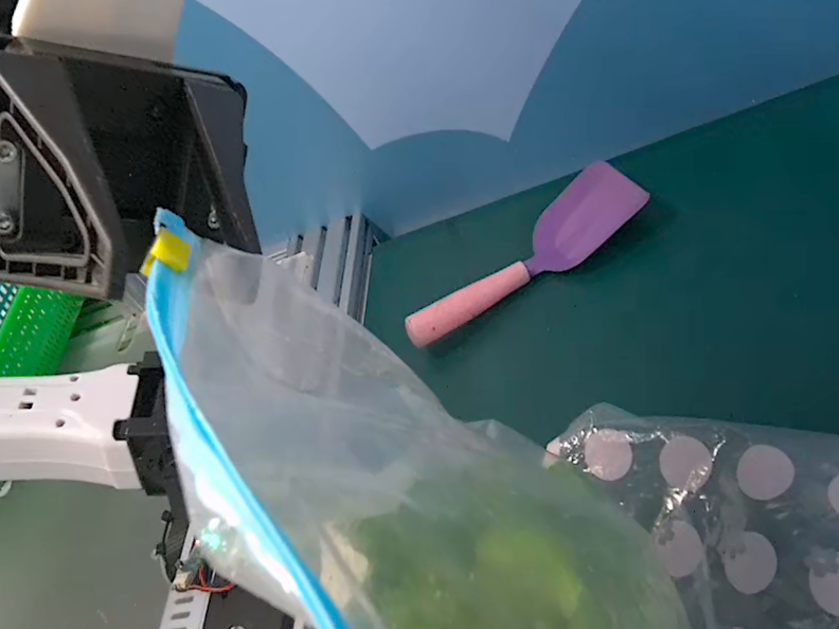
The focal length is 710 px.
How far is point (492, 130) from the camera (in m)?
0.65
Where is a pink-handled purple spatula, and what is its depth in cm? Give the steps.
Pixel: (602, 199)
Opposite edges: (430, 343), (627, 179)
Span in the image = sqrt((627 - 430)^2 + (343 - 179)^2) = 256 px
True span: about 19.4 cm
Depth = focal length * true span / span in the image = 710 * 19.4 / 256 = 53.8 cm
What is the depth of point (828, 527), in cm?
31.3
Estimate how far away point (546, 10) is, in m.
0.57
